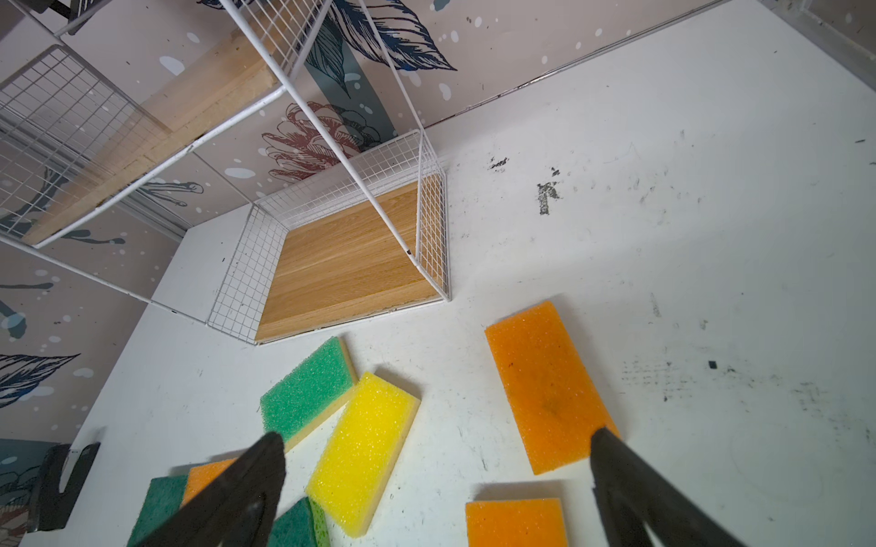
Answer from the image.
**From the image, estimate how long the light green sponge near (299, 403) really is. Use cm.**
11.8 centimeters

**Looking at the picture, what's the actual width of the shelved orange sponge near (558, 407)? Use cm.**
6.6 centimeters

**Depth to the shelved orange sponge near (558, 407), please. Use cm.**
24.1 centimeters

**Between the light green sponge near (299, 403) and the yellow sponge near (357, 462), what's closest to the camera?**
the yellow sponge

